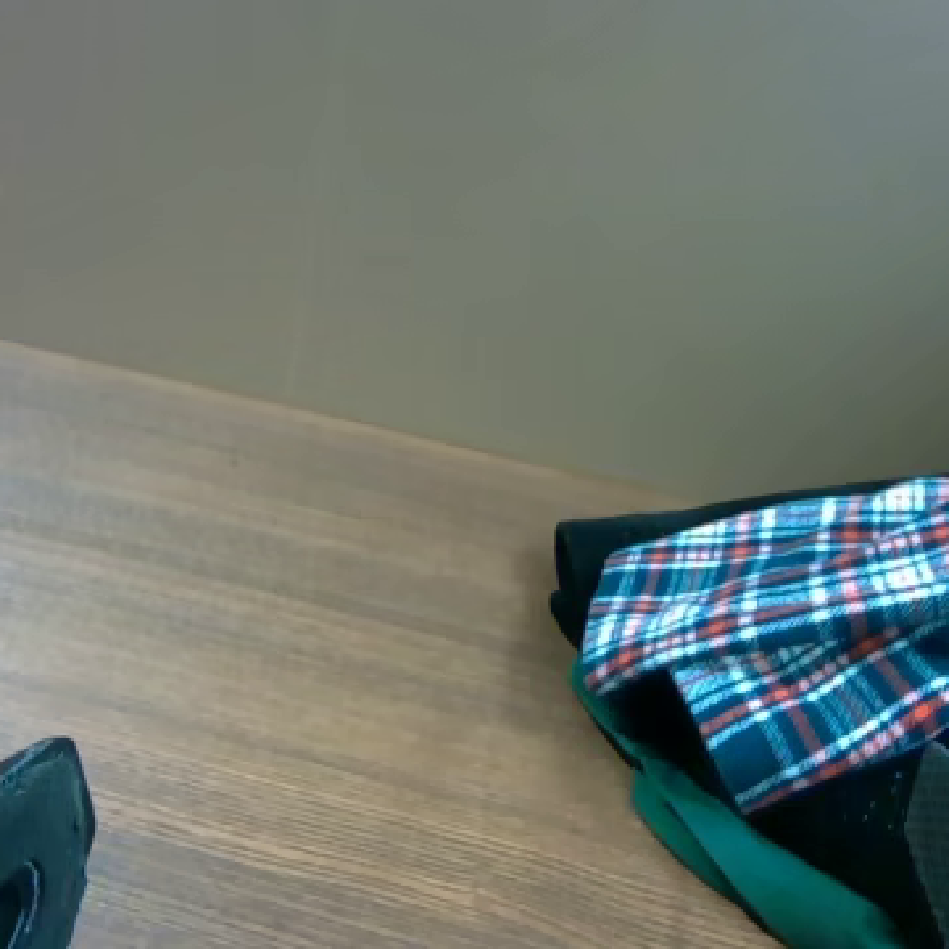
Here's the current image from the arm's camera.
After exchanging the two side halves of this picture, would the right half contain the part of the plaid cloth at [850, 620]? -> no
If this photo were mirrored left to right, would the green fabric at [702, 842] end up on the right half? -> no
